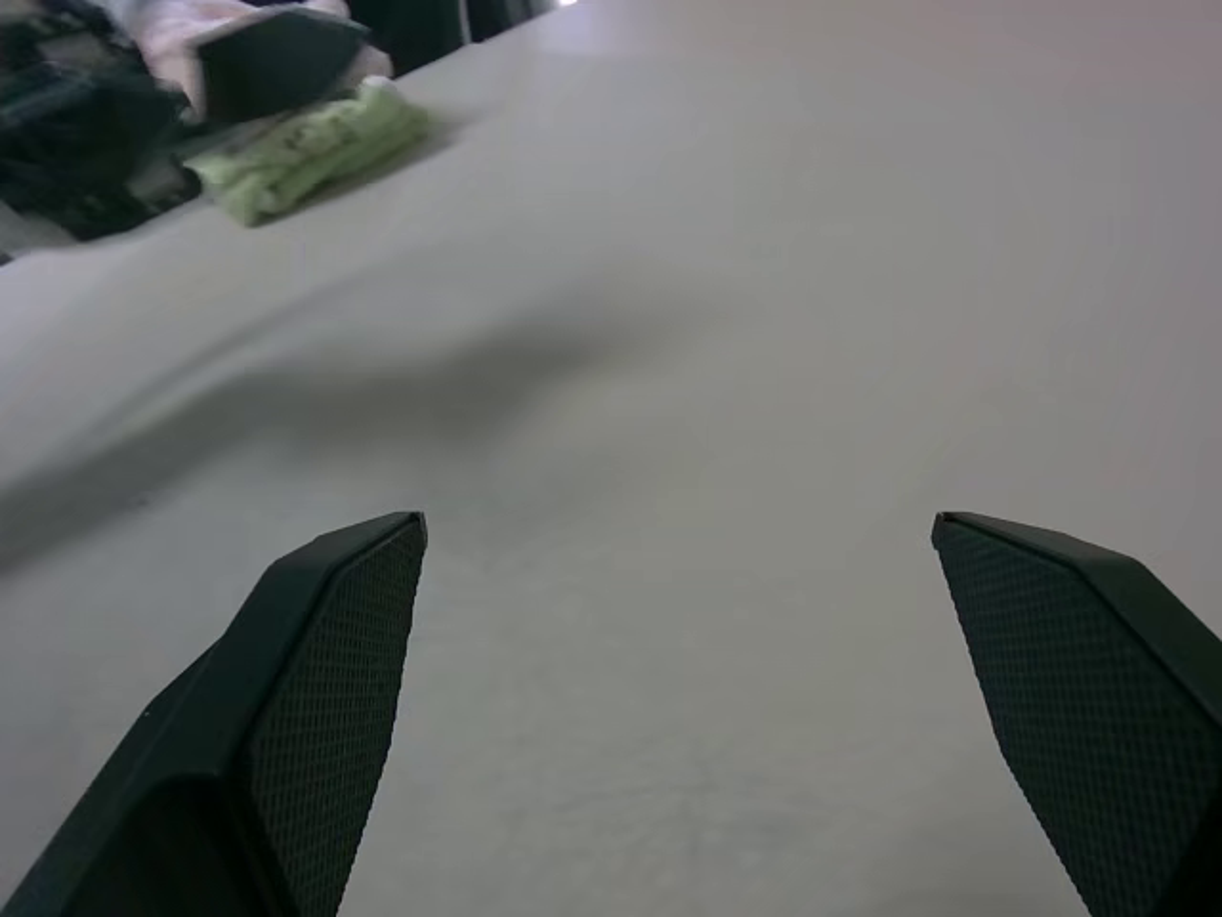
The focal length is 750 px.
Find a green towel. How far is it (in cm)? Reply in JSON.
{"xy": [314, 142], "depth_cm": 47.8}
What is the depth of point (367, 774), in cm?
7.7
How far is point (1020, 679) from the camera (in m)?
0.082
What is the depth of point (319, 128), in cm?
47.9
